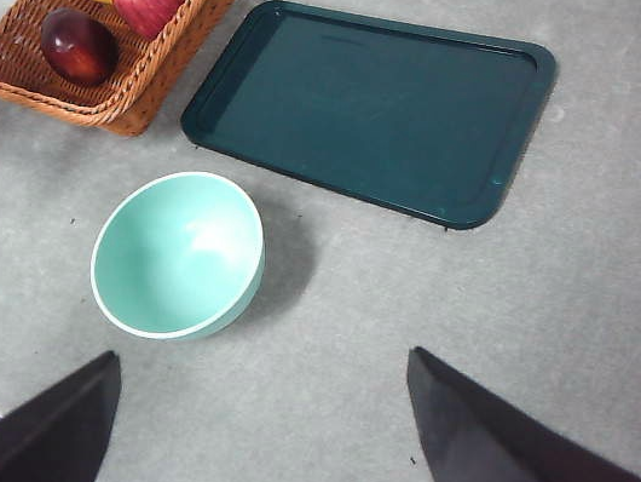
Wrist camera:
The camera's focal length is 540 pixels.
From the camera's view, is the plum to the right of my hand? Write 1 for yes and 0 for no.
0
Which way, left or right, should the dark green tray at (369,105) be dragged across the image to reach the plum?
Left
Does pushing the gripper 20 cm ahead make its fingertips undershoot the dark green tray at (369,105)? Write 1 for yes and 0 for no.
1
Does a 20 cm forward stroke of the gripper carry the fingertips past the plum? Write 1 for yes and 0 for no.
0
